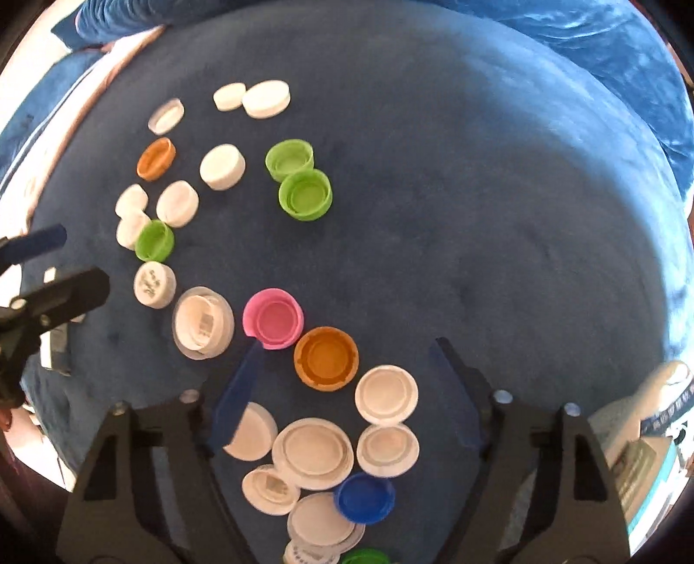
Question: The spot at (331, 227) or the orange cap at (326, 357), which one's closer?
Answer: orange cap at (326, 357)

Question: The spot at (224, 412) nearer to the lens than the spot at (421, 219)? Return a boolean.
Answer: True

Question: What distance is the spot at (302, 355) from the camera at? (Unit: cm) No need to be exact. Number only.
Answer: 12

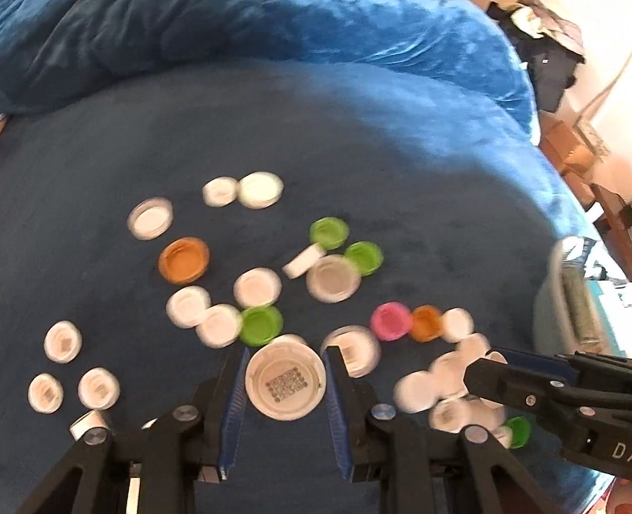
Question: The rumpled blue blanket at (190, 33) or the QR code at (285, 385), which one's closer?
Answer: QR code

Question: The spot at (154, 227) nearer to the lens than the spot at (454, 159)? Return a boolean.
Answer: True

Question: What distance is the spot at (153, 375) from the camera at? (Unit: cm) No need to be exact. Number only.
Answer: 20

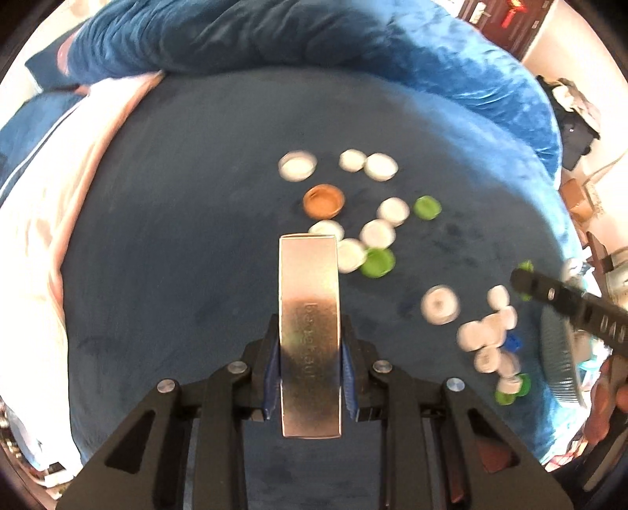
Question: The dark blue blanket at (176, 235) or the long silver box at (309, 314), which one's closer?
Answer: long silver box

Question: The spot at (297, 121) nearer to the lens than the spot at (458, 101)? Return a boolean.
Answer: True

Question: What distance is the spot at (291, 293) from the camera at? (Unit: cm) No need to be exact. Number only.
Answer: 10

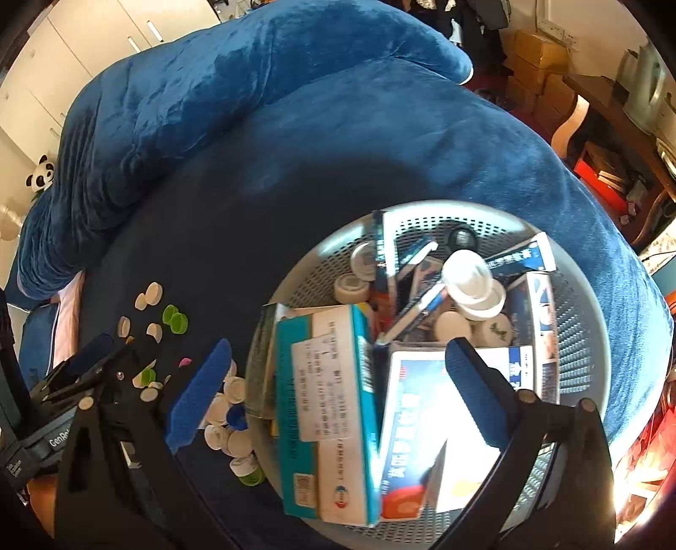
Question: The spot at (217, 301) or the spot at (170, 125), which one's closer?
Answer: spot at (217, 301)

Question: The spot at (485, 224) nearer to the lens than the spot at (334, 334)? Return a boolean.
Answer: False

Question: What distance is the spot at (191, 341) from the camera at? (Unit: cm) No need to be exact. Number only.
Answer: 30

